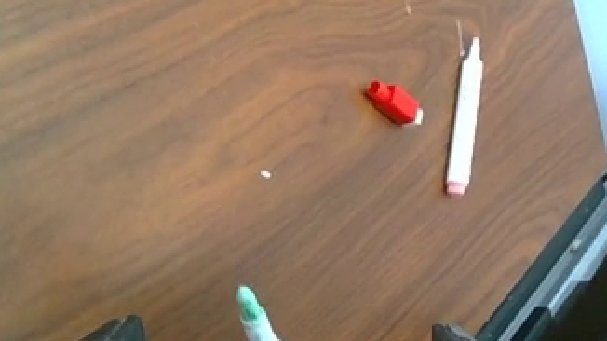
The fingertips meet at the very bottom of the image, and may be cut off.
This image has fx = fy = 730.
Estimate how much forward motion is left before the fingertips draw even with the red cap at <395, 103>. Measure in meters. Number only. 0.227
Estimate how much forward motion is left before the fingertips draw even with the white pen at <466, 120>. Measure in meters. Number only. 0.272
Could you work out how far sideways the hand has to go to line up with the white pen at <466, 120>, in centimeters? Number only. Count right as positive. 10.0
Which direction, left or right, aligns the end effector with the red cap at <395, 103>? right
